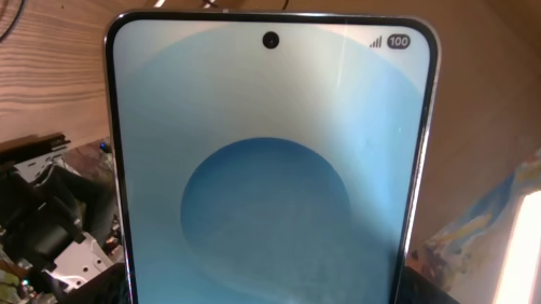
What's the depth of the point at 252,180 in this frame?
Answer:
0.079 m
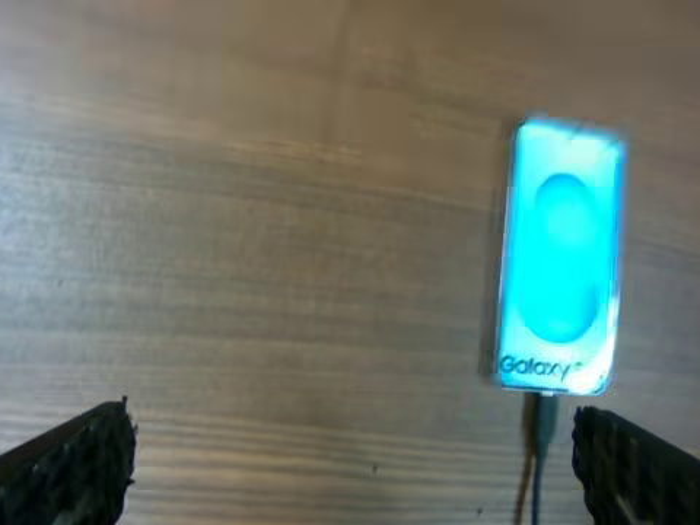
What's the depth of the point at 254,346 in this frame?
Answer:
0.224 m
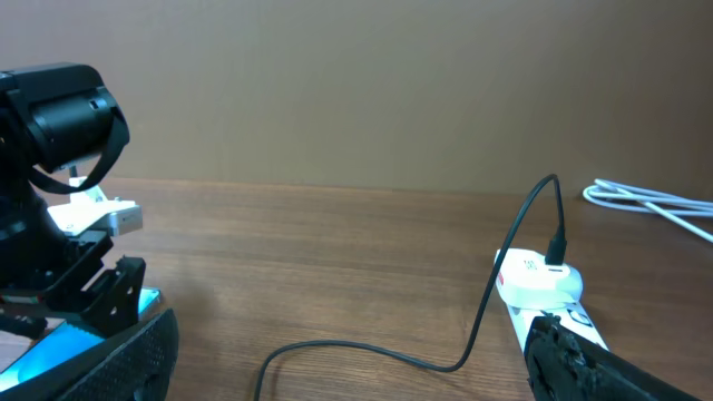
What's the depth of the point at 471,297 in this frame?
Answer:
0.385 m
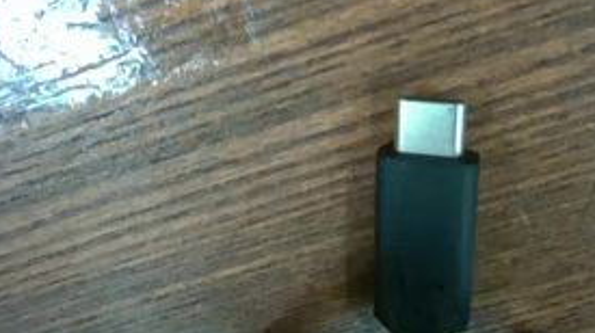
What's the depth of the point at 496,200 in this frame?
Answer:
0.088 m
